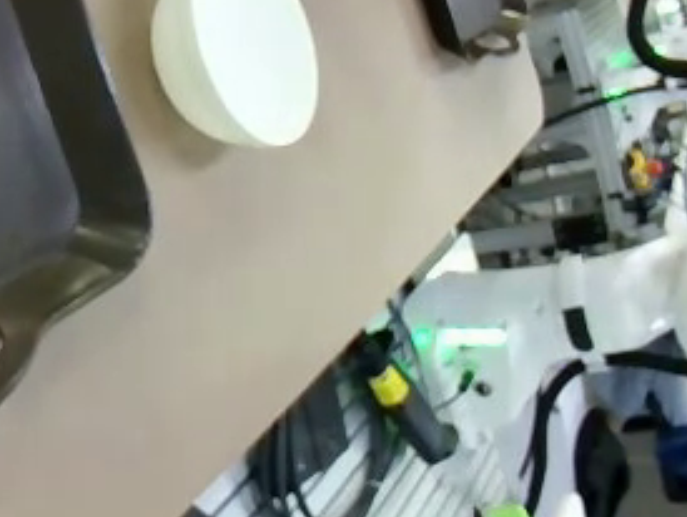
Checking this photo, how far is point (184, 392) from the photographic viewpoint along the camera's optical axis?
449 mm

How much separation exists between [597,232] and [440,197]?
202.4cm

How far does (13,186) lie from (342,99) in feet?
1.077

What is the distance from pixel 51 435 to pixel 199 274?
134 mm

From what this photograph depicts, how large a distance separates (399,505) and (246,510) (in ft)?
0.889

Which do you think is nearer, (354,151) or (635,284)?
(354,151)

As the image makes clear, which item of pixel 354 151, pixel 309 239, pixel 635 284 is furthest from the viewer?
pixel 635 284

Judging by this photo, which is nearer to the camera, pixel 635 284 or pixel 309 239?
pixel 309 239

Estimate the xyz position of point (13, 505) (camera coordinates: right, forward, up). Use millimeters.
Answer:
(-131, 343, -102)

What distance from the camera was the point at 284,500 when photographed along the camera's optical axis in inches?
29.53

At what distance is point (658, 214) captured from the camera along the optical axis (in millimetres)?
2494

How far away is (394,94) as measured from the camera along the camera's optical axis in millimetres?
734

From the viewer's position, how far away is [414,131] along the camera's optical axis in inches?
29.77

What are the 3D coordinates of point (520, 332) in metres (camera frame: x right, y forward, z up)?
(0.202, 1.022, -0.084)

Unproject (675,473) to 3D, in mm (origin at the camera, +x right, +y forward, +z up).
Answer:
(1084, 2762, -687)

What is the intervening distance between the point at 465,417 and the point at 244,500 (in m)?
0.400

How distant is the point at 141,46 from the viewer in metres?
0.454

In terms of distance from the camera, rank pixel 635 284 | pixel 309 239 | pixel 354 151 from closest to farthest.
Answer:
1. pixel 309 239
2. pixel 354 151
3. pixel 635 284

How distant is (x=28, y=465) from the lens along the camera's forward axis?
354mm

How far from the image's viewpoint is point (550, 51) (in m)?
2.359

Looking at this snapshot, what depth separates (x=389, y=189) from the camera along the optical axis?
69.5cm

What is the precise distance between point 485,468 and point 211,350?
76.1 centimetres
